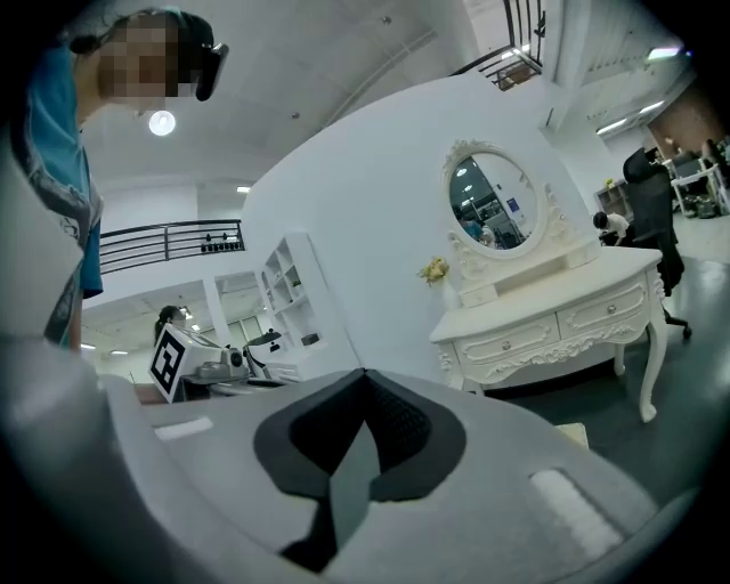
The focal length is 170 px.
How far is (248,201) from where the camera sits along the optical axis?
2.607 meters

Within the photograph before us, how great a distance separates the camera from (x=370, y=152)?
42.55 inches

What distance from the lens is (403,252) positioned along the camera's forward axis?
1114 mm

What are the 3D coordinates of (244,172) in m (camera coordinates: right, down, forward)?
(-3.092, -3.086, 3.441)

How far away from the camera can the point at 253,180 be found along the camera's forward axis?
3.695m

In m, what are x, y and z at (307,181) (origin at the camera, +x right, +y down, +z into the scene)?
(-0.578, -1.131, 1.565)

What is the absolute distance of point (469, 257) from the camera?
84.6cm

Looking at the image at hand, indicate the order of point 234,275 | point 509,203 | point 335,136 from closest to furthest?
1. point 509,203
2. point 335,136
3. point 234,275

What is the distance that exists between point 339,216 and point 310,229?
1.365ft

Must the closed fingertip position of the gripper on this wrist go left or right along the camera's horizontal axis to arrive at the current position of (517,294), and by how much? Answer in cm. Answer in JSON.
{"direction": "right", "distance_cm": 70.2}

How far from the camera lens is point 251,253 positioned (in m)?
2.733

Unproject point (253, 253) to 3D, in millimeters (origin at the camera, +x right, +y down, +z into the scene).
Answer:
(-1904, -646, 2670)

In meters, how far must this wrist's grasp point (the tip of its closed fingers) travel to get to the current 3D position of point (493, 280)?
0.925

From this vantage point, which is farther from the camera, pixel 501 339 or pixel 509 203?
pixel 509 203

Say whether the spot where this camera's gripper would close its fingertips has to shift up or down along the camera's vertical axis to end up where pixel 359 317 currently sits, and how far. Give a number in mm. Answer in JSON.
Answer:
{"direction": "down", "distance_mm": 183}

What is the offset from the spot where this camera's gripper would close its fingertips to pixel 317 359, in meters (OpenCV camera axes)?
(-0.394, 0.556, 1.323)

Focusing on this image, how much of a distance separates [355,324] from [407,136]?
4.990 ft

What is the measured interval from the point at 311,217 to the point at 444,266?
4.394 ft

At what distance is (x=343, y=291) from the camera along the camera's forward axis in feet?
5.062

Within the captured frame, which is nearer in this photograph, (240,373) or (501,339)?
(240,373)

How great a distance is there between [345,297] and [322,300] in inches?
9.34

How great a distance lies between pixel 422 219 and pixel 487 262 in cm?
45.7

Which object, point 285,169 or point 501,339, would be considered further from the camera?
point 285,169

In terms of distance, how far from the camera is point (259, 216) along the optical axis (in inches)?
91.81

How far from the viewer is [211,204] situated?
10.184ft

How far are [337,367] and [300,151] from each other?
7.685 feet

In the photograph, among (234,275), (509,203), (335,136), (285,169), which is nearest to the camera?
(509,203)
